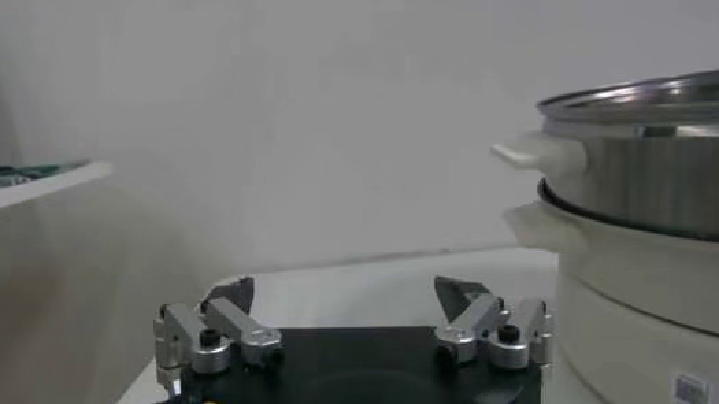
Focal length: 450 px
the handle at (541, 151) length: 71 mm
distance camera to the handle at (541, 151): 307 mm
